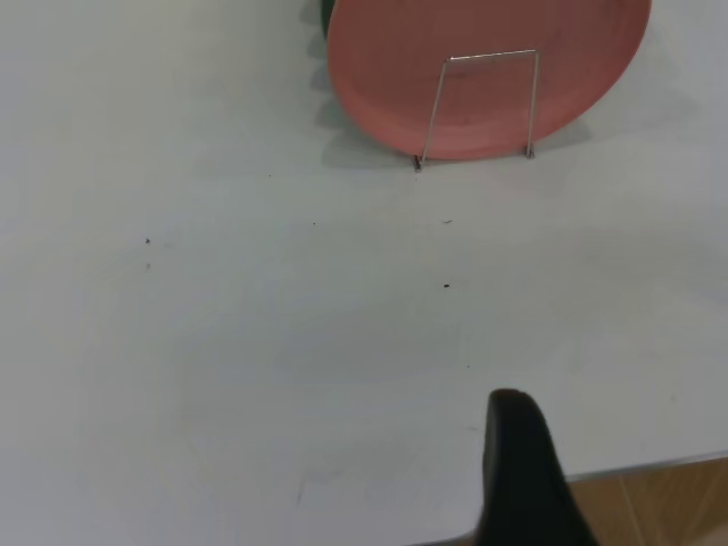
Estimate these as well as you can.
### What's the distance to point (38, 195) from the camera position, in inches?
Approximately 20.2in

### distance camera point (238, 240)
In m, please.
Approximately 0.492m

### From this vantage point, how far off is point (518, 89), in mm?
Approximately 483mm

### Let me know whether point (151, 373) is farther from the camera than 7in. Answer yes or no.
Yes

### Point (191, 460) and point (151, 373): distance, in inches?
Approximately 2.5in

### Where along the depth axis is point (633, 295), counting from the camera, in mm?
Approximately 465mm

